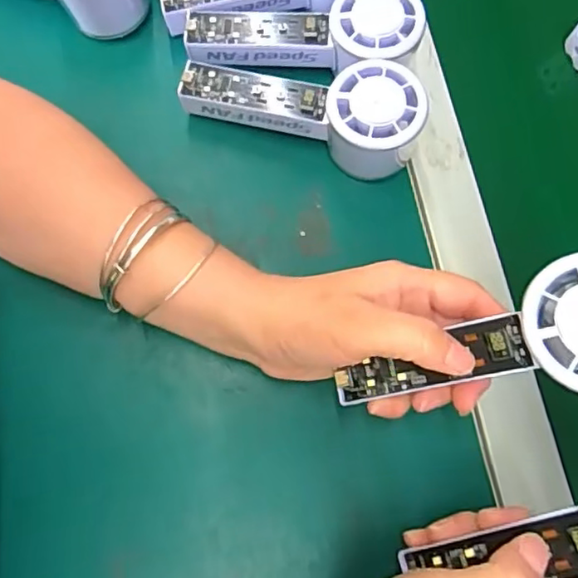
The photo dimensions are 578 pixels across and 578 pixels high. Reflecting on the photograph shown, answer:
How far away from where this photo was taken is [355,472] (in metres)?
0.347

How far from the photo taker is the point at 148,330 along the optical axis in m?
0.353

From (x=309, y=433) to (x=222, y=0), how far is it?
279 mm

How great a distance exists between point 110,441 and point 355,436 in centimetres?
13.9

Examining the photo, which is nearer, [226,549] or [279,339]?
[279,339]

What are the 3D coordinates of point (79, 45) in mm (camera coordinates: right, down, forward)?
(-148, -173, 388)

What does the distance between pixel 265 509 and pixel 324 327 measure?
0.122m

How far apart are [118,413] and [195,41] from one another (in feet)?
0.767

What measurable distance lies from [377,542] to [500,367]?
12.3cm

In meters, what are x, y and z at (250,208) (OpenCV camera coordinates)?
(-0.026, -0.056, 0.378)

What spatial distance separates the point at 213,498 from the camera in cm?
34.6

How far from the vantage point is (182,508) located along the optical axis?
34.4 centimetres

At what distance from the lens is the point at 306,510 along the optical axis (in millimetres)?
344

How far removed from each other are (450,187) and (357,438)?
6.77 inches

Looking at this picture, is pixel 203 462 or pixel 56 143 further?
pixel 203 462

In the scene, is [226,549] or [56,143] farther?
[226,549]

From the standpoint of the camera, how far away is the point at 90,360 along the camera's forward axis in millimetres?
352

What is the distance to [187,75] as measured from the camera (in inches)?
13.91

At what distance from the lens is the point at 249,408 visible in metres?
0.353

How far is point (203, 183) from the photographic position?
38.1 cm

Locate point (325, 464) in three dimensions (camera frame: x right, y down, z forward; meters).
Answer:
(0.020, 0.095, 0.349)
